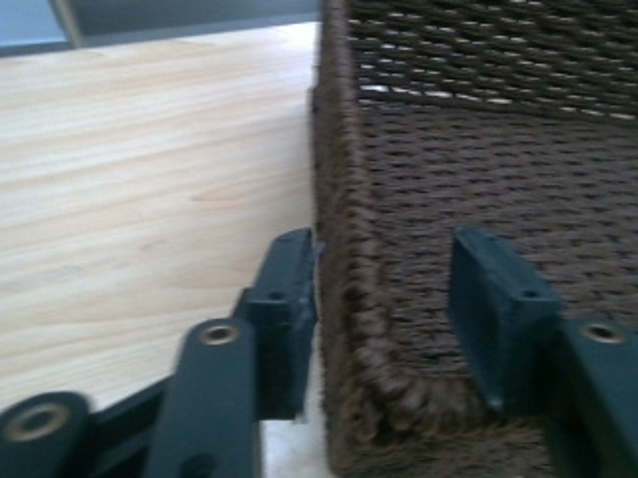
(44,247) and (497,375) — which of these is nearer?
(497,375)

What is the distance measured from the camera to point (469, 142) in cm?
29.6

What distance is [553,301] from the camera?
0.070m

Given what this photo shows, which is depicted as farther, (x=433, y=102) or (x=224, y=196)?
(x=433, y=102)

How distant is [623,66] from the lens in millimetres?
296

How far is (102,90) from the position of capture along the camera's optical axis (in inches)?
12.55

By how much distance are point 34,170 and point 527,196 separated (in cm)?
30.5

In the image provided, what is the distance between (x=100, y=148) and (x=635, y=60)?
0.370 meters

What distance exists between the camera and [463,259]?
0.303 feet

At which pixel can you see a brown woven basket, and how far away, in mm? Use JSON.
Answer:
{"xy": [563, 188], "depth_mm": 277}

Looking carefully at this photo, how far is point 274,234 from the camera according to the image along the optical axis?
0.252 metres

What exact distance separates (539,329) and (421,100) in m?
0.272

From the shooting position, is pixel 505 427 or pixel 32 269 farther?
pixel 32 269

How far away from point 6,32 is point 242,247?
54.11 inches

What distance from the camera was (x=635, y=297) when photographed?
0.753 feet

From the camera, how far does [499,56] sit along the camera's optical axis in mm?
293

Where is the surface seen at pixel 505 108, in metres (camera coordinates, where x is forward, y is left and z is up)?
(0.320, -0.141, 0.099)

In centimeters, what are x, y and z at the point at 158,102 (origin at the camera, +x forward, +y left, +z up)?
(31.6, 11.5, 9.8)
